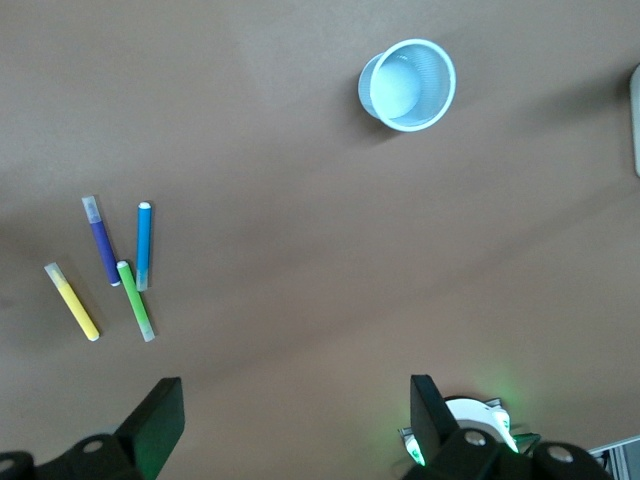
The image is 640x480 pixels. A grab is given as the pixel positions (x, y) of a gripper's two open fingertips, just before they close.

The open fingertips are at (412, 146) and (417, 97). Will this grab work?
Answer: Yes

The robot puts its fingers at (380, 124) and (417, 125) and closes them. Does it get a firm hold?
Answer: No

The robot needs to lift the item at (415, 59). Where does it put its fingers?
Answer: [[429, 129], [440, 43]]

